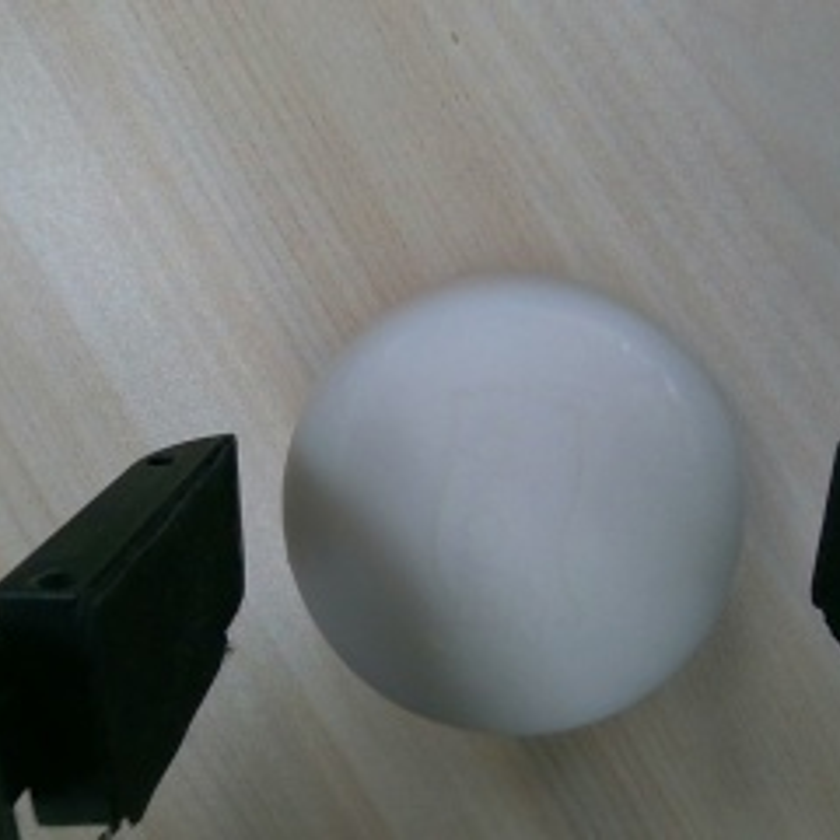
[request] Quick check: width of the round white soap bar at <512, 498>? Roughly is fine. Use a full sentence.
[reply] To grasp the round white soap bar at <512, 498>, the gripper must open about 6 centimeters.
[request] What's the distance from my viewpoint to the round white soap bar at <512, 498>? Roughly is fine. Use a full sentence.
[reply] Looking through the camera, the round white soap bar at <512, 498> is about 10 centimeters away.
